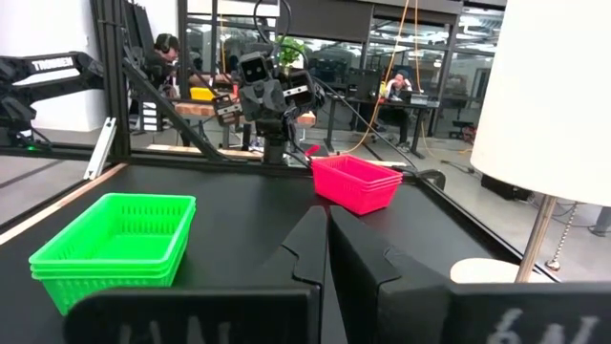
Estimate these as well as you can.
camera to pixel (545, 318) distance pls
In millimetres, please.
37 mm.

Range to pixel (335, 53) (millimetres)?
4319 mm.

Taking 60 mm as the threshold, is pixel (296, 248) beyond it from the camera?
Yes.

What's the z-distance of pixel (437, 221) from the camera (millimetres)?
575 mm.

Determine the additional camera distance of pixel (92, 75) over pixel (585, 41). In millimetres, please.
453 mm.

